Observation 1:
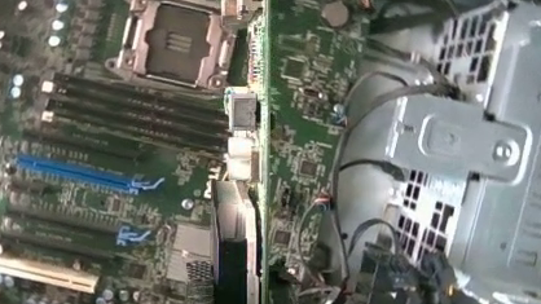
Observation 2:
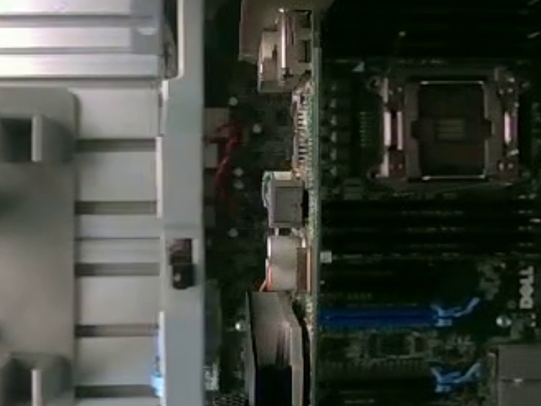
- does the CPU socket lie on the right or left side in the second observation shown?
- Right.
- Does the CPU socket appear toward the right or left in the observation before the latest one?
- Left.
